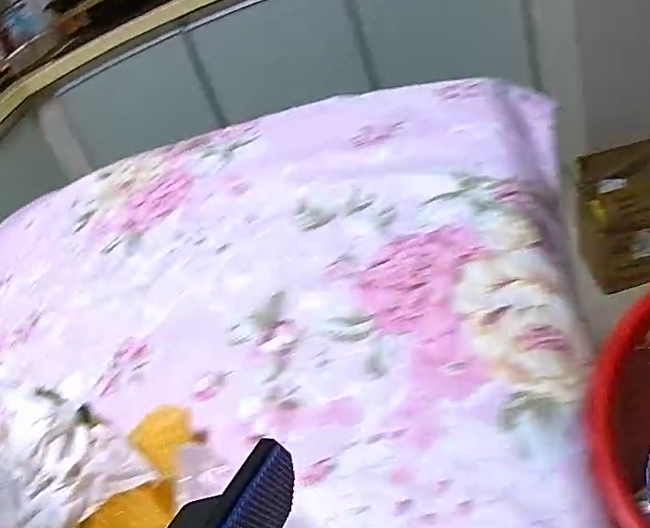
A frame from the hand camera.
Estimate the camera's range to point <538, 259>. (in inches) 11.4 in
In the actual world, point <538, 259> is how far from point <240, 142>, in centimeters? 33.3 cm
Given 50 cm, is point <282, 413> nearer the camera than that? yes
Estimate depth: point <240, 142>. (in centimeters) 52.8 cm
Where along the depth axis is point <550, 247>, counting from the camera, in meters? 0.309 m
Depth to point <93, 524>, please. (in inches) 8.6 in
